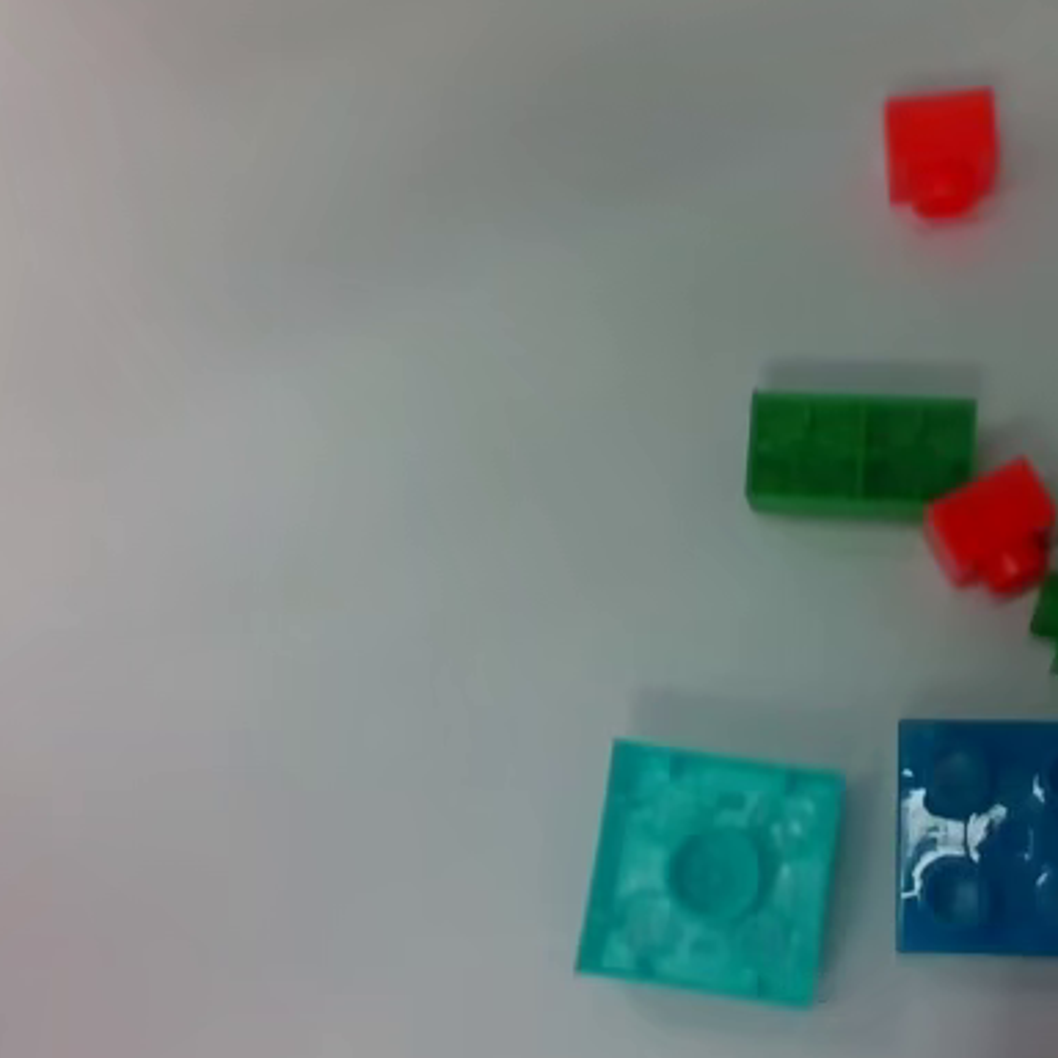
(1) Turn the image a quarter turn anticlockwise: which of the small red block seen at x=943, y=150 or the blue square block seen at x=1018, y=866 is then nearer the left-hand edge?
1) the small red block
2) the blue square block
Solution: 1
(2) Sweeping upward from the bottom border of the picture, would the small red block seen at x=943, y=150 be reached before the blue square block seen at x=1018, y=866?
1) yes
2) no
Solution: 2
